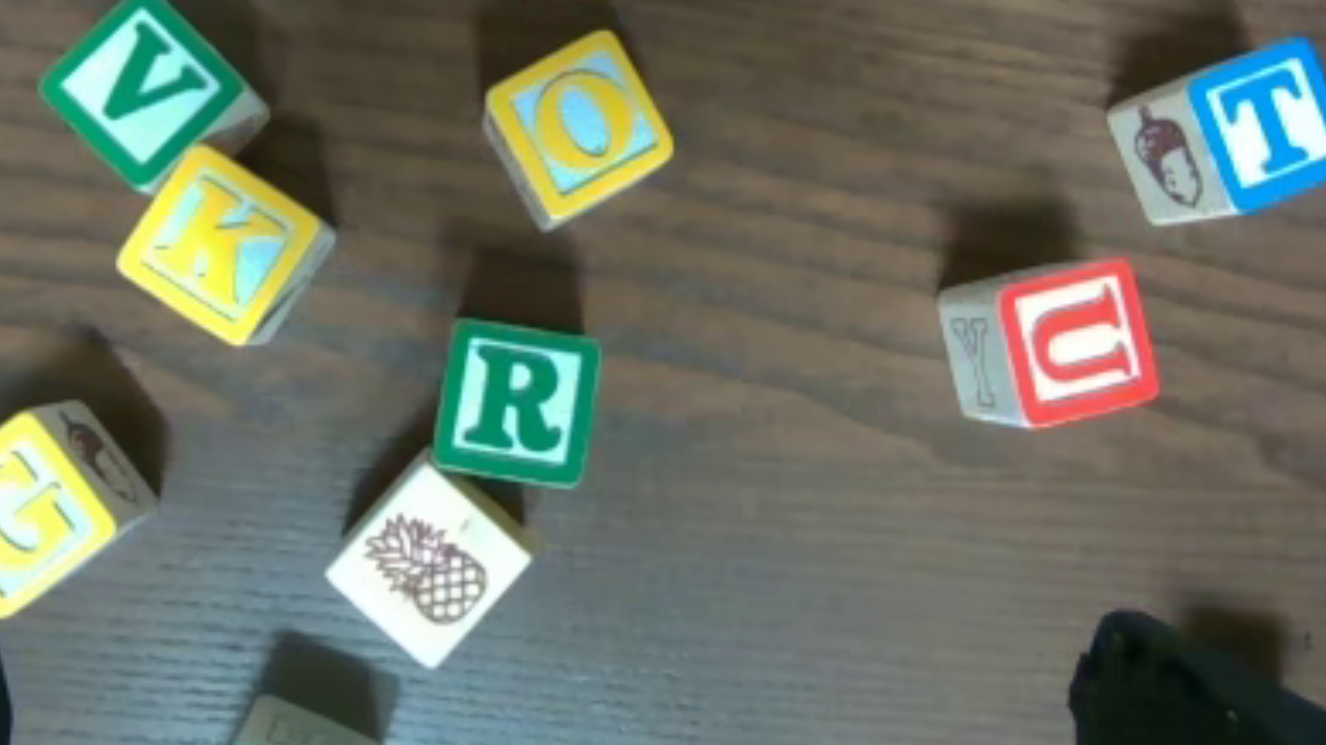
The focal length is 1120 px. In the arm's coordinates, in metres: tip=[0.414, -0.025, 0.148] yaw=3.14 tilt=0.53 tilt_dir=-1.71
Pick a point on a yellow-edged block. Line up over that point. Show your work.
Yellow-edged block: at (579, 134)
Spot straight below the gripper: (475, 498)
Gap right in the picture ≈ 0.020 m
Gap up in the picture ≈ 0.072 m
Picture right, in the arm's axes = (cos(yaw), sin(yaw)) = (cos(3.14), sin(3.14)) = (-1.000, 0.002)
Picture up, in the arm's axes = (-sin(yaw), cos(yaw)) = (-0.002, -1.000)
Move = gap right · picture right + gap up · picture up = 0.020 · (-1.000, 0.002) + 0.072 · (-0.002, -1.000) = (-0.020, -0.072) m
New position = tip + move = (0.414, -0.025) + (-0.020, -0.072) = (0.394, -0.097) m
Distance to move = √((-0.020)² + (-0.072)²) = 0.075 m
Lined up before moving (within 0.02 m)? 0.075 ≥ 0.02, so no
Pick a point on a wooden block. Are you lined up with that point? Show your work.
Wooden block: at (39, 493)
Spot straight below the gripper: (475, 498)
Gap right in the picture ≈ -0.084 m
Gap up in the picture ≈ 0.000 m
Picture right, in the arm's axes = (cos(yaw), sin(yaw)) = (cos(3.14), sin(3.14)) = (-1.000, 0.002)
Picture up, in the arm's axes = (-sin(yaw), cos(yaw)) = (-0.002, -1.000)
Move = gap right · picture right + gap up · picture up = -0.084 · (-1.000, 0.002) + 0.000 · (-0.002, -1.000) = (0.084, 0.000) m
New position = tip + move = (0.414, -0.025) + (0.084, 0.000) = (0.498, -0.025) m
Distance to move = √(0.084² + 0.000²) = 0.084 m
Lined up (within 0.02 m)? 0.084 ≥ 0.02, so no
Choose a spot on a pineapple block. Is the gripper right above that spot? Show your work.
Pineapple block: at (435, 555)
Spot straight below the gripper: (475, 498)
Gap right in the picture ≈ -0.007 m
Gap up in the picture ≈ -0.011 m
Picture right, in the arm's axes = (cos(yaw), sin(yaw)) = (cos(3.14), sin(3.14)) = (-1.000, 0.002)
Picture up, in the arm's axes = (-sin(yaw), cos(yaw)) = (-0.002, -1.000)
Move = gap right · picture right + gap up · picture up = -0.007 · (-1.000, 0.002) + (-0.011) · (-0.002, -1.000) = (0.007, 0.011) m
New position = tip + move = (0.414, -0.025) + (0.007, 0.011) = (0.421, -0.014) m
Distance to move = √(0.007² + 0.011²) = 0.013 m
Lined up (within 0.02 m)? 0.013 < 0.02, so yes
